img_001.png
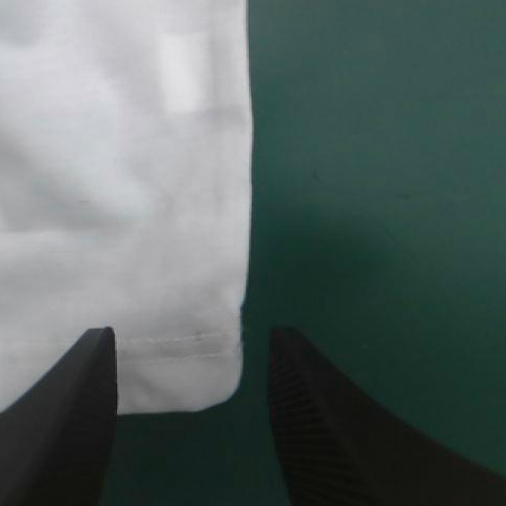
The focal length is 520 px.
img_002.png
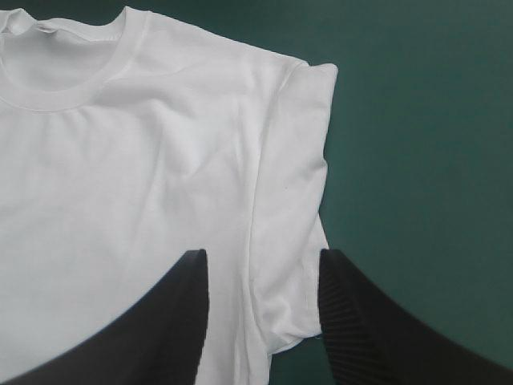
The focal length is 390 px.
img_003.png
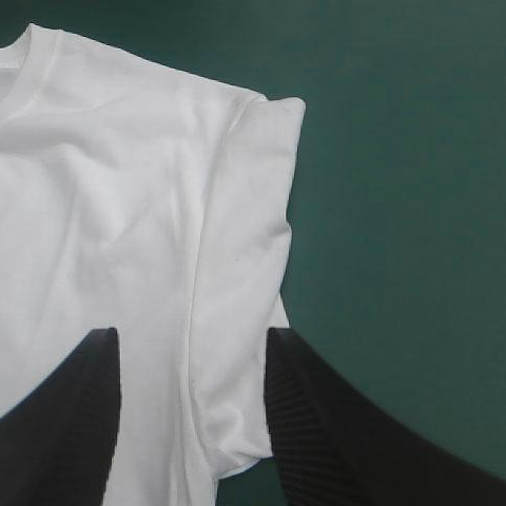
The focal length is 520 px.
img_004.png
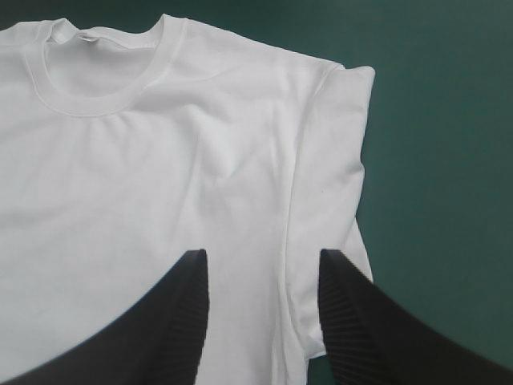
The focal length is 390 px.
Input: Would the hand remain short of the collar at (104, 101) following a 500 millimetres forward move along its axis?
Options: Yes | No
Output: No
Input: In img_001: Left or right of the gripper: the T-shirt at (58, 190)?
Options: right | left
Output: left
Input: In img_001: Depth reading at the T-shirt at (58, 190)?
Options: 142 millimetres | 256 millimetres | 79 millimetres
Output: 142 millimetres
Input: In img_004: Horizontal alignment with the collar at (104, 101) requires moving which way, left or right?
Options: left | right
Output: left
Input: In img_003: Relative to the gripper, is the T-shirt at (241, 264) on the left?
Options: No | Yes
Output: No
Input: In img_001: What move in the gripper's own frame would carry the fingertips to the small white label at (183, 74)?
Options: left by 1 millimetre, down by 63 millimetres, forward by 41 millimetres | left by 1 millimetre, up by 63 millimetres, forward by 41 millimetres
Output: left by 1 millimetre, up by 63 millimetres, forward by 41 millimetres
